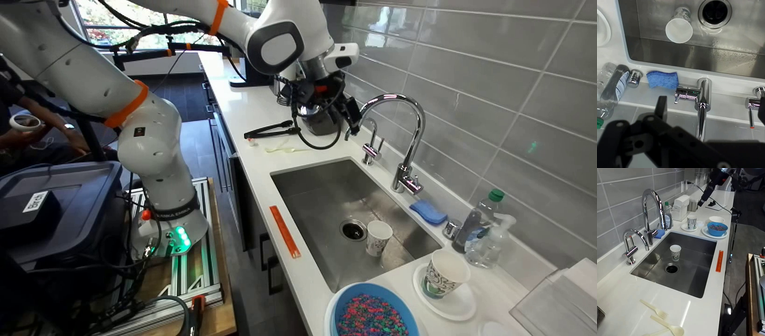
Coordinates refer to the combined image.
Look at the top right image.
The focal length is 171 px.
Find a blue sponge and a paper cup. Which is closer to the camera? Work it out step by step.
Blue sponge: pixel (662, 79), depth ≈ 61.5 cm
Paper cup: pixel (680, 25), depth ≈ 55.4 cm
Compare the depths: 55.4 < 61.5
Answer: paper cup
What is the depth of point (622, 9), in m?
0.493
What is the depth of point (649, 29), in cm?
69.5
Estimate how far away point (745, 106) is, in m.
0.580
